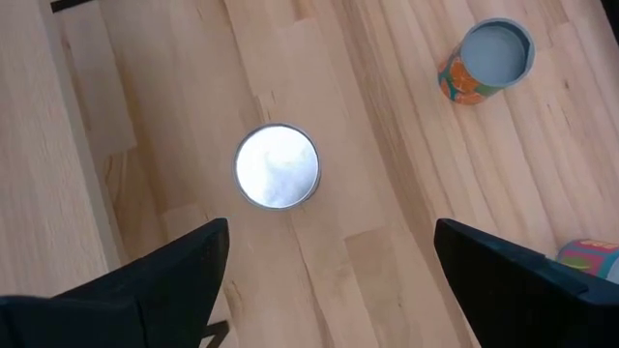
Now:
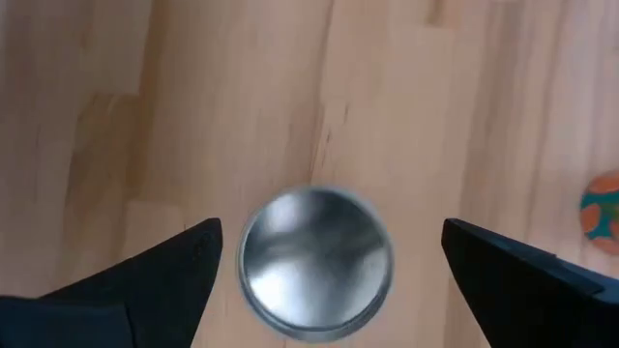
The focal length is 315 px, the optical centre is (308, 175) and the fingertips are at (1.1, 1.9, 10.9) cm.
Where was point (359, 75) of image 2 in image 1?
[271, 69]
